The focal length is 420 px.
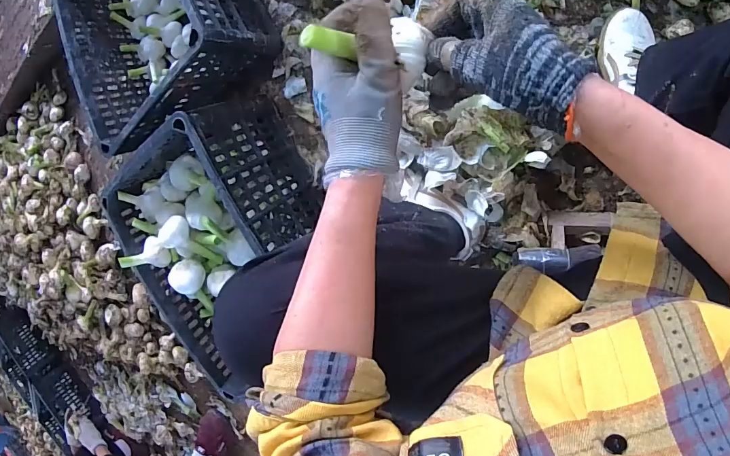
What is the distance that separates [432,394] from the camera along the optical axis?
344 millimetres

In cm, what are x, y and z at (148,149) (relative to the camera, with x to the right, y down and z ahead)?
(-33.6, -11.2, 56.9)

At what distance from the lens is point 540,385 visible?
8.68 inches

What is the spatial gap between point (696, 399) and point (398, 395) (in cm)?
24.2

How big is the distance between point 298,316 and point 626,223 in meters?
0.292

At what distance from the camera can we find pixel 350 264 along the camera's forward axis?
11.72 inches

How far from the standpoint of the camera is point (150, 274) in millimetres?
693

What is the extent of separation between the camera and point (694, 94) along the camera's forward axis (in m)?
0.310

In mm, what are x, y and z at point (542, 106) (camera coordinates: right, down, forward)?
(104, -74, 228)

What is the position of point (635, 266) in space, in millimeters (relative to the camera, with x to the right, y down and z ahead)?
(218, 34, 289)

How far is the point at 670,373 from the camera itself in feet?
0.545

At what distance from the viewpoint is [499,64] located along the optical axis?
0.752 ft

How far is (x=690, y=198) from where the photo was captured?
7.73 inches

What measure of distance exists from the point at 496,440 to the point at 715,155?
0.703 ft

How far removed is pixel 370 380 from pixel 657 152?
24.8cm

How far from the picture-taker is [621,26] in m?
0.473

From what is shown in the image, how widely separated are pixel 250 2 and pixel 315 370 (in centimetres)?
65.4
